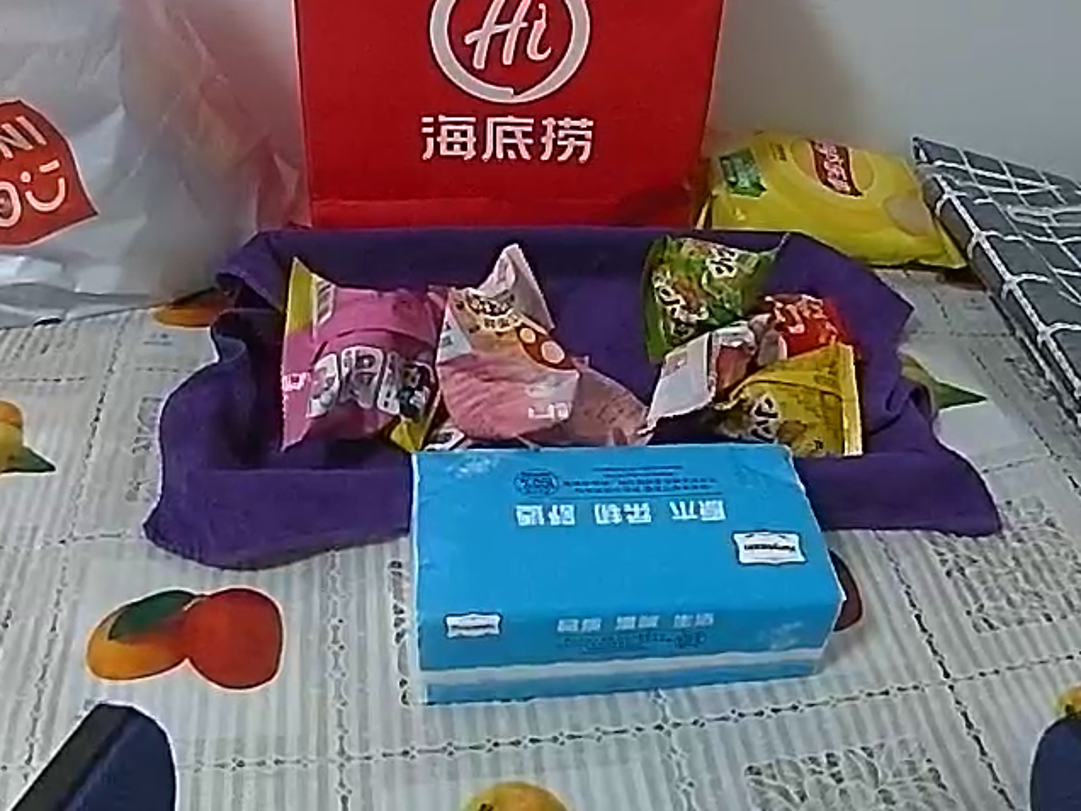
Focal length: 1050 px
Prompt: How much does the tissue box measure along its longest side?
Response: close to 15.0 centimeters

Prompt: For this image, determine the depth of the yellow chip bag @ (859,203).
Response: Around 65.3 centimeters.

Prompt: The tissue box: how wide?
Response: About 9.1 centimeters, judging by the image.

